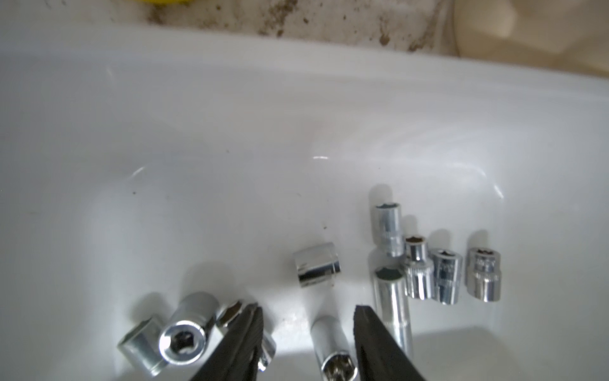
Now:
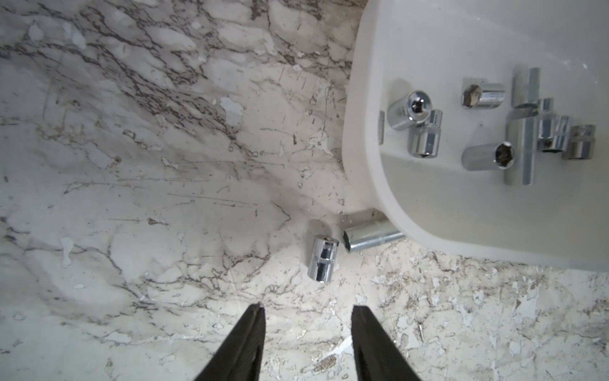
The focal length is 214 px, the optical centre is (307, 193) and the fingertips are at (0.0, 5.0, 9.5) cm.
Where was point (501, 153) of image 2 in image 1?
[339, 364]
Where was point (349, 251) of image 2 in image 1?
out of view
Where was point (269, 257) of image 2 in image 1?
out of view
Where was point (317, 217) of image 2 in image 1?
out of view
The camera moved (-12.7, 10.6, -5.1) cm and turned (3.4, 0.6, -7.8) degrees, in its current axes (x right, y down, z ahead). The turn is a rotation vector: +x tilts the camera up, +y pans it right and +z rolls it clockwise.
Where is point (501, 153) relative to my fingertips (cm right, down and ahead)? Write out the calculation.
Same point in image 1: (339, 364)
Lens distortion: small
Without the rotation = (339, 364) rotated by (-3.4, -0.6, 7.8) degrees = (313, 388)
Parallax in y = 388 - 153 = 235 px
Pixels from centre = 388 - 193 = 195 px
Depth = (focal length * move down - pixels from centre * move ahead) / parallax = (214 * 10.6 - 195 * (-5.1)) / 235 = (2268.4 - (-994.5)) / 235 = 3262.9 / 235 = 13.9 cm
Right of the camera = (x - centre x) * depth / focal length = (501 - 307) * 13.9 / 214 = 12.6 cm
Down from the camera = (y - centre y) * depth / focal length = (153 - 193) * 13.9 / 214 = -2.6 cm
Offset = (right, down, depth) - fingertips = (12.6, -2.6, 13.9) - (0.0, 5.0, 9.5) = (12.6, -7.6, 4.4) cm
Between the fingers? no
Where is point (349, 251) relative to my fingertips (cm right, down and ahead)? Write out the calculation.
Same point in image 1: out of view, so can't triangulate
Depth ~ 14.4 cm
Right of the camera ~ 2.8 cm
Down from the camera ~ 3.6 cm
Offset = (right, down, depth) - fingertips = (2.8, 3.6, 14.4) - (0.0, 5.0, 9.5) = (2.8, -1.4, 4.9) cm
Between the fingers? no
